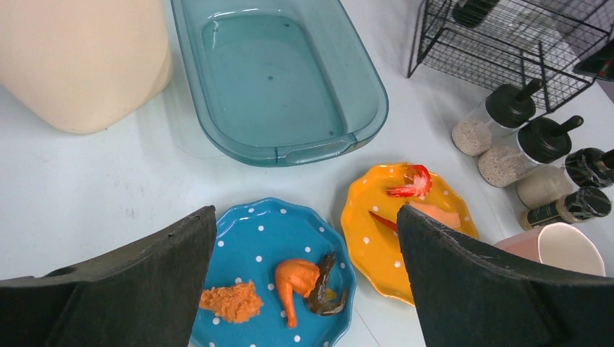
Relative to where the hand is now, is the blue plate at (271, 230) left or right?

left

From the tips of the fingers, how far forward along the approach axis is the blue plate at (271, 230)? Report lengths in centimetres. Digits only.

11.4

